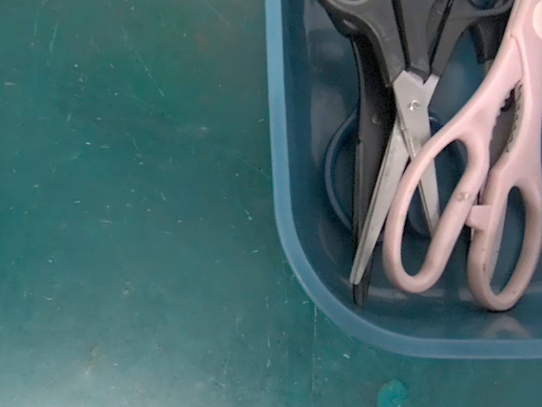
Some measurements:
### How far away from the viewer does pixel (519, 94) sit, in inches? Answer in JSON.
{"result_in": 8.5}

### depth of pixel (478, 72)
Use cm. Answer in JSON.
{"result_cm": 23.9}

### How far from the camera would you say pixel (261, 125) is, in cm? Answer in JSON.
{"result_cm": 23.4}

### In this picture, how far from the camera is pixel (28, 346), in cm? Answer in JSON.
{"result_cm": 20.8}

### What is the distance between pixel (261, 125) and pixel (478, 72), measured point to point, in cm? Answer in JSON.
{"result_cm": 10.7}

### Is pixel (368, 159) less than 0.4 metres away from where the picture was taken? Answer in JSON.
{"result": true}

